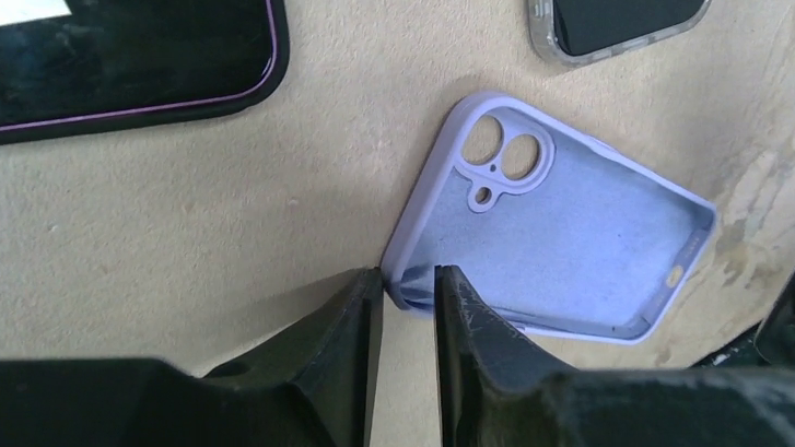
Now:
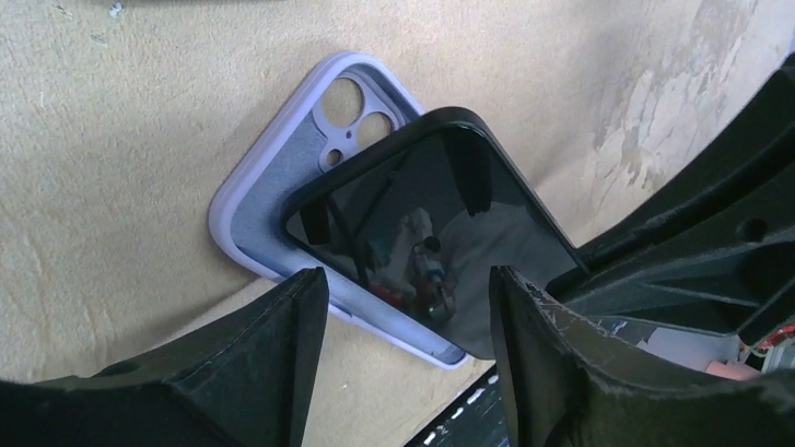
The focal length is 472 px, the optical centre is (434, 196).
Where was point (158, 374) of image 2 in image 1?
on the gripper
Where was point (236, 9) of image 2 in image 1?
[145, 143]
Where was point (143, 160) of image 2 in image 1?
[34, 307]
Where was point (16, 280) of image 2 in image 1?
out of view
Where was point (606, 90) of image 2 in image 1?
[696, 181]
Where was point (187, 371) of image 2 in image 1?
on the gripper
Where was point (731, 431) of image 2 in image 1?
on the gripper
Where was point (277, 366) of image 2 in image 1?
on the gripper
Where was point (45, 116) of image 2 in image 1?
out of view
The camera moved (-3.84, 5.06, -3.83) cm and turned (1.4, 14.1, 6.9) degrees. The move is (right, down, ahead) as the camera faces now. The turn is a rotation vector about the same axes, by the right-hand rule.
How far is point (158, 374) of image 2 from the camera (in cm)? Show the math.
In image 1: it moves with the camera, so can't triangulate
Estimated depth ≈ 6.7 cm
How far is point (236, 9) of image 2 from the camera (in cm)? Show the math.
In image 1: (145, 143)
Lens distortion: small
With the camera's turn undone = (145, 143) rotated by (-1.4, -14.1, -6.9) degrees = (-52, 195)
Disparity in x = -52 − 236 = -288 px
Pixels from centre = -52 − 434 = -486 px
Depth = (focal length × move right − pixels from centre × move ahead) / disparity = (472 × (-3.84) − (-486) × (-3.83)) / (-288) = (-1812.48 − 1861.38) / (-288) = -3673.86 / (-288) = 12.8 cm
